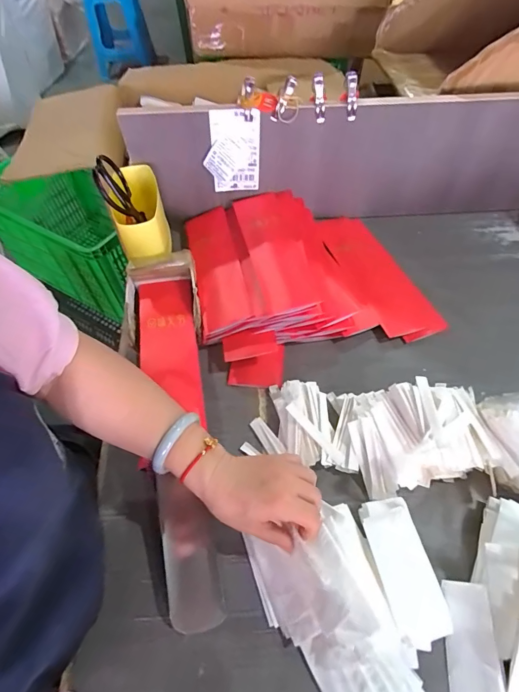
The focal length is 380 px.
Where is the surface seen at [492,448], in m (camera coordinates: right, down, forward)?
(0.260, 0.115, 0.423)

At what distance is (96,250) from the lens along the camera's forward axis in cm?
102.4

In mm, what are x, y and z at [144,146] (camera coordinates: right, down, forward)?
(-181, -315, 596)

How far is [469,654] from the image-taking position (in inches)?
14.06

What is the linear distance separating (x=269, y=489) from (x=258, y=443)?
130 mm

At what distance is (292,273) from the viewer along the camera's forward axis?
1.825ft

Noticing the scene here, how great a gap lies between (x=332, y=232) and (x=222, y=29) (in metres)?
0.808

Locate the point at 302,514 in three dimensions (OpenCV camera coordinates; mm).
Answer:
(41, 158, 356)

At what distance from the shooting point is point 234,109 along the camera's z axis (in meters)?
0.555

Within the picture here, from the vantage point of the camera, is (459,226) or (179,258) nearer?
(179,258)

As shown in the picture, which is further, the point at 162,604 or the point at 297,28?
the point at 297,28

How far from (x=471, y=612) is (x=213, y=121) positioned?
2.250 feet

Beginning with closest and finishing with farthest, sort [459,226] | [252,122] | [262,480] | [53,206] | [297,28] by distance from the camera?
[262,480], [252,122], [459,226], [297,28], [53,206]

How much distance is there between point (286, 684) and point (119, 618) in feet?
0.572

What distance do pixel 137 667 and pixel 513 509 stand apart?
0.415 meters

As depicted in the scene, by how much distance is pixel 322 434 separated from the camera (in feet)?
1.512

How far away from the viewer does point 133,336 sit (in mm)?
536

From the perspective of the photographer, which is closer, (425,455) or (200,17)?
(425,455)

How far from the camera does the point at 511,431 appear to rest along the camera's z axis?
1.376ft

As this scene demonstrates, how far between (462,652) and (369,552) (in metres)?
0.116

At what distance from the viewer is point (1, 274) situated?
29.0 cm

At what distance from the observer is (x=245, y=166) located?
2.066 feet

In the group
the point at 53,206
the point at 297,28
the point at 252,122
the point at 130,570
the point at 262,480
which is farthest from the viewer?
the point at 53,206
